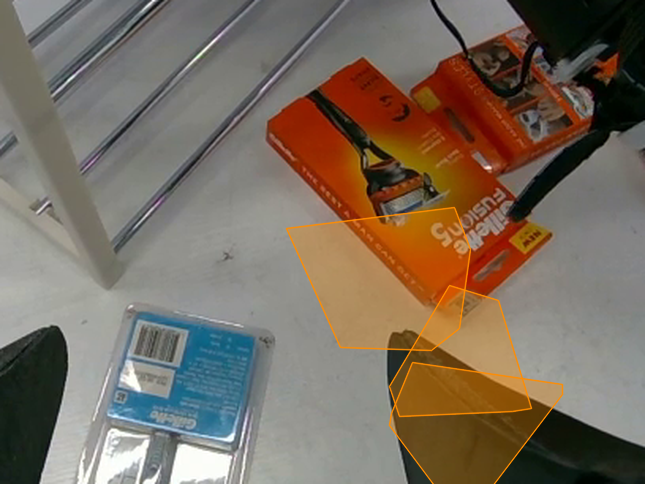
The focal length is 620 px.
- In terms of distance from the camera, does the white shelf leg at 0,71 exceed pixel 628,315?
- No.
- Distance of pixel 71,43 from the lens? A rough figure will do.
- 50 cm.
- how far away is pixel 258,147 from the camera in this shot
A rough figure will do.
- 48 cm.
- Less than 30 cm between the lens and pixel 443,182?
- No.
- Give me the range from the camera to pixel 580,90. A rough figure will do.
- 51 cm.
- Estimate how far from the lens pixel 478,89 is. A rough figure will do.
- 49 cm.
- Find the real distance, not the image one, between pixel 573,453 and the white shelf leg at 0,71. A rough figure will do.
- 21 cm.
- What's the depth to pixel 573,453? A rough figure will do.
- 8 cm.
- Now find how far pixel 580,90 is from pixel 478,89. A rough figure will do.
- 8 cm.
